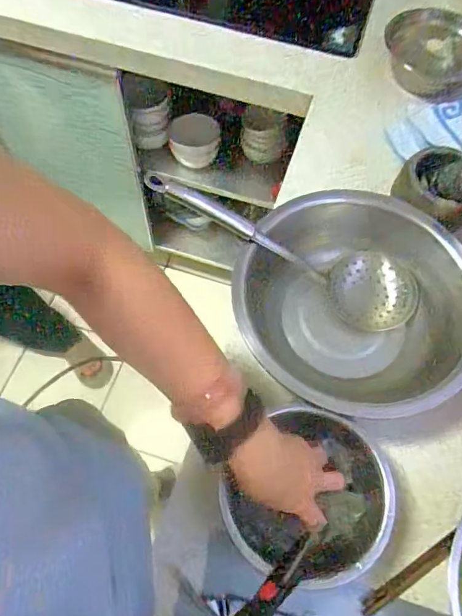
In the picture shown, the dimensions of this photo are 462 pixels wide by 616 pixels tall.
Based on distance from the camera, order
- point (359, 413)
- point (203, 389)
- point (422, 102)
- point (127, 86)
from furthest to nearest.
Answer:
point (127, 86), point (422, 102), point (359, 413), point (203, 389)

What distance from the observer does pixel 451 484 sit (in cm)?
48.4

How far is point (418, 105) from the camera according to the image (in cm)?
73.8

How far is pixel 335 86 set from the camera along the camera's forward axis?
76.8 centimetres

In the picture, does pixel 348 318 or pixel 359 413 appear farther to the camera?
pixel 348 318

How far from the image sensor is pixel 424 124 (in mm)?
719

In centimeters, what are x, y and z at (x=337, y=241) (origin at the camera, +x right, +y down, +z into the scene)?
(13.8, -8.6, 58.5)

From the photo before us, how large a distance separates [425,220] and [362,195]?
0.08m

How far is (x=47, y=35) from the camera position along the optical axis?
807 millimetres

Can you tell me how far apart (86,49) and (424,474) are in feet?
2.82

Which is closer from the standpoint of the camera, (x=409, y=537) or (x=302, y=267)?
(x=409, y=537)

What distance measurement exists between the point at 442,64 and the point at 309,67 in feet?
0.71

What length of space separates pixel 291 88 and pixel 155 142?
393 mm

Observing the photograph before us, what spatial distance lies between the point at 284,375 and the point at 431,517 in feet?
0.73

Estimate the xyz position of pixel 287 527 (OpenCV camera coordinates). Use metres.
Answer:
(0.053, 0.206, 0.407)

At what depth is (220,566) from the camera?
429 millimetres

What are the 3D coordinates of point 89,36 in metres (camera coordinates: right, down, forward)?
(-0.243, -0.466, 0.799)

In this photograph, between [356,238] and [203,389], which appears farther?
[356,238]

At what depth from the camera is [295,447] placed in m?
0.42

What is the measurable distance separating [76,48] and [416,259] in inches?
26.96

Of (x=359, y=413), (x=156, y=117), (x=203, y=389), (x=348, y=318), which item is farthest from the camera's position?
(x=156, y=117)

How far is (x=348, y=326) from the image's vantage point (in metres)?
0.55

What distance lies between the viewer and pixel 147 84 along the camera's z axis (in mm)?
877
